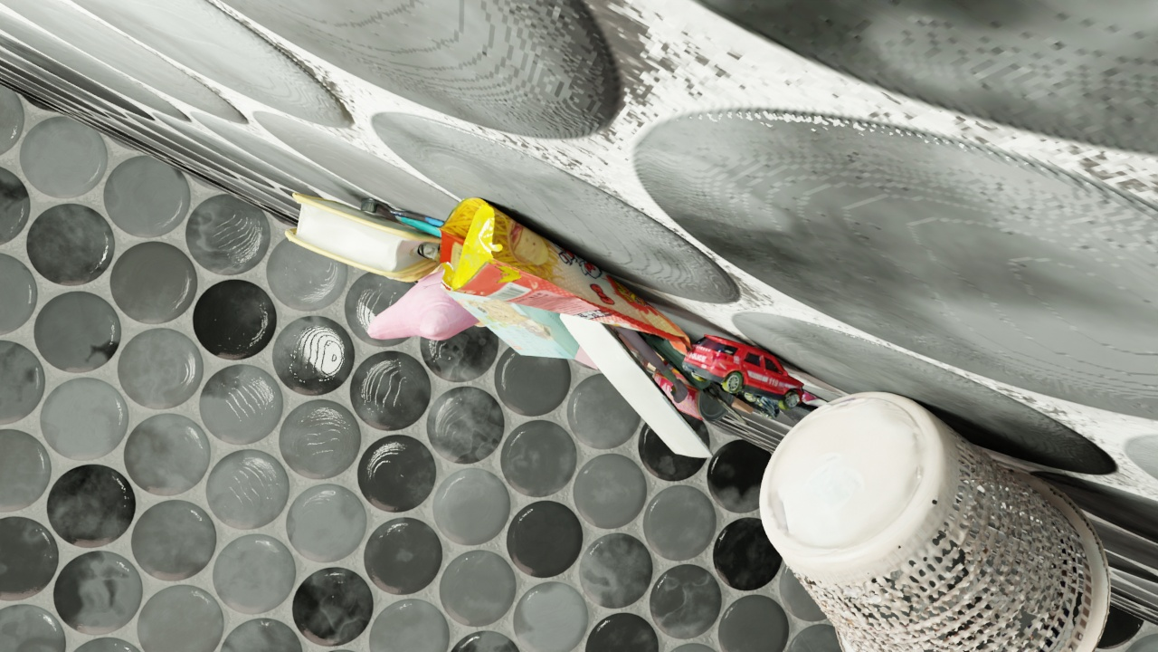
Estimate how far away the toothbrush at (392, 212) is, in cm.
91.2
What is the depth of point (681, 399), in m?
1.171
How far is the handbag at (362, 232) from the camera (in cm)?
100.0
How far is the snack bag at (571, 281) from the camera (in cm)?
68.3
